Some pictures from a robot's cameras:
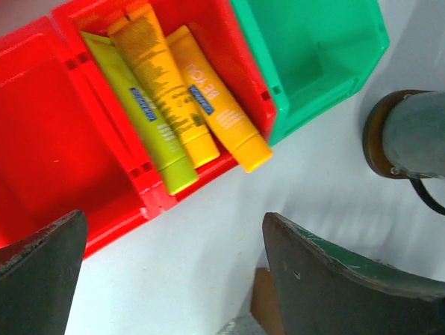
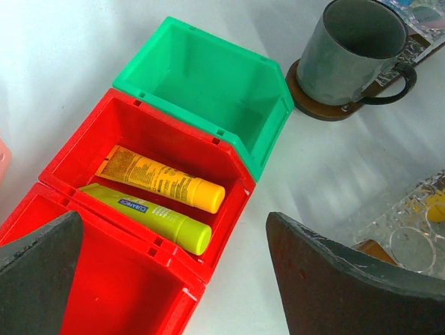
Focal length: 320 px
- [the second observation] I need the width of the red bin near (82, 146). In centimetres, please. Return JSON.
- {"value_cm": 11.8}
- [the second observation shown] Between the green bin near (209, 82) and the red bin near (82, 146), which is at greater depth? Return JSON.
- {"value": "green bin"}
